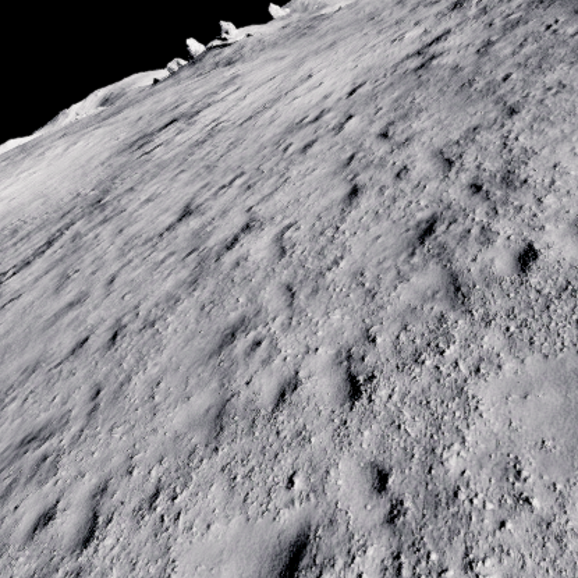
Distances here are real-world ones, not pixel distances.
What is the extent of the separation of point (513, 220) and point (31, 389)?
10042mm

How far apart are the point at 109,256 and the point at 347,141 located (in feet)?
25.4

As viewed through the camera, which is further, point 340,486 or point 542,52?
point 542,52

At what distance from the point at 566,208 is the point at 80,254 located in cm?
1339

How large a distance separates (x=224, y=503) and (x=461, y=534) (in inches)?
113

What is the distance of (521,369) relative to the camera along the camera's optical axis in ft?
17.7

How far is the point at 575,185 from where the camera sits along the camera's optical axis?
7.37 m

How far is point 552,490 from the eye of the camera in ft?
14.3

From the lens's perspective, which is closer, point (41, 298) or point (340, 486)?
point (340, 486)

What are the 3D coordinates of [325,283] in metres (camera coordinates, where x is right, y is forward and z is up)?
(0.67, 8.23, 0.11)

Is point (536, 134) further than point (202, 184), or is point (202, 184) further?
point (202, 184)

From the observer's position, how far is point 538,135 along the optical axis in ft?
29.2

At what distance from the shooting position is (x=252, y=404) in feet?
22.3

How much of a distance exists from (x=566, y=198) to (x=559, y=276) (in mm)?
1896

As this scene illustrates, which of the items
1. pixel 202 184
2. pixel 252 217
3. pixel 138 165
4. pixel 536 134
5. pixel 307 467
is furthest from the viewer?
pixel 138 165

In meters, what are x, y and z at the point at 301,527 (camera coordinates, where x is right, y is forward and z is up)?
(0.15, 5.14, -2.70)

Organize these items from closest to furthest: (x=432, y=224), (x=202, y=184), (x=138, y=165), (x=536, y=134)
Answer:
(x=432, y=224) < (x=536, y=134) < (x=202, y=184) < (x=138, y=165)

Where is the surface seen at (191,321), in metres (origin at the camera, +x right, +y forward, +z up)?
(-1.97, 9.11, -0.64)

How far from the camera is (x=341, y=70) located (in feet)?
60.9

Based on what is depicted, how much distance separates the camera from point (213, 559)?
529cm

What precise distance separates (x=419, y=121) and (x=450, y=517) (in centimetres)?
998

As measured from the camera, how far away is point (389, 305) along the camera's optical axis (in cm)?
713

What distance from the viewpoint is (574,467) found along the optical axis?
4.42 m
